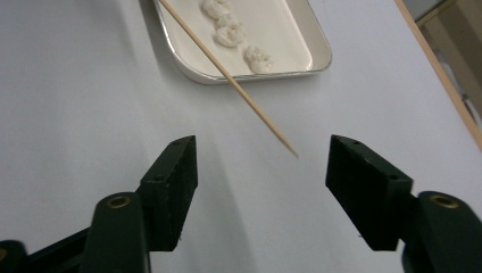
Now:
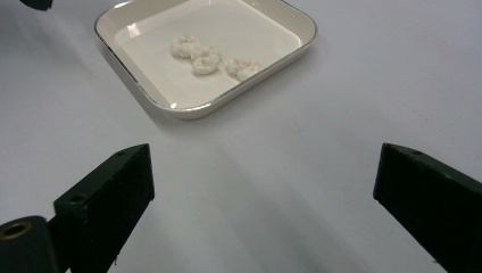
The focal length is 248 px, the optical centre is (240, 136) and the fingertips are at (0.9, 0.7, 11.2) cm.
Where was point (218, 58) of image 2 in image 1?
[243, 38]
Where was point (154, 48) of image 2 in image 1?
out of view
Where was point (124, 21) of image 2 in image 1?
out of view
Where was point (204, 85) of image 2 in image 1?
[218, 55]
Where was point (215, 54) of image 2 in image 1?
[242, 32]
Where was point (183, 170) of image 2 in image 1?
[170, 125]
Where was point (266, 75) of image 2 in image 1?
[274, 78]
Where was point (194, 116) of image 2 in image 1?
[199, 80]
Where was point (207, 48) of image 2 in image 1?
[237, 23]
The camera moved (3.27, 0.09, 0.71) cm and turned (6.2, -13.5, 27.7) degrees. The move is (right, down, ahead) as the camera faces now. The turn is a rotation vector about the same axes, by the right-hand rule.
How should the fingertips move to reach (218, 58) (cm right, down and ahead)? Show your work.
Same point in image 1: (243, 38)
Lens distortion: small
Without the rotation = (243, 38) rotated by (-6.2, 13.5, -27.7) degrees = (260, 62)
Disparity in x = 260 − 218 = 42 px
Pixels from centre = 260 − 240 = 20 px
Depth = (focal length × move right − pixels from centre × move ahead) ÷ disparity = (248 × 3.27 − 20 × 0.71) ÷ 42 = (810.96 − 14.2) ÷ 42 = 796.76 ÷ 42 = 19.0 cm
Right of the camera = (x − centre x) × depth ÷ focal length = (218 − 240) × 19.0 ÷ 248 = -1.7 cm
Down from the camera = (y − centre y) × depth ÷ focal length = (58 − 136) × 19.0 ÷ 248 = -6.0 cm
From the fingertips = (right, down, depth) − fingertips = (-1.7, -6.0, 19.0) − (0.9, 0.7, 11.2) = (-2.6, -6.7, 7.8) cm
Between the fingers? no
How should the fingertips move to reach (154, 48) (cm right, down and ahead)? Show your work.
Same point in image 1: out of view, so can't triangulate
Estimated depth ≈ 21.4 cm
Right of the camera = (x − centre x) × depth ÷ focal length = (154 − 240) × 21.4 ÷ 248 = -7.4 cm
Down from the camera = (y − centre y) × depth ÷ focal length = (48 − 136) × 21.4 ÷ 248 = -7.6 cm
From the fingertips = (right, down, depth) − fingertips = (-7.4, -7.6, 21.4) − (0.9, 0.7, 11.2) = (-8.3, -8.3, 10.2) cm
Between the fingers? no
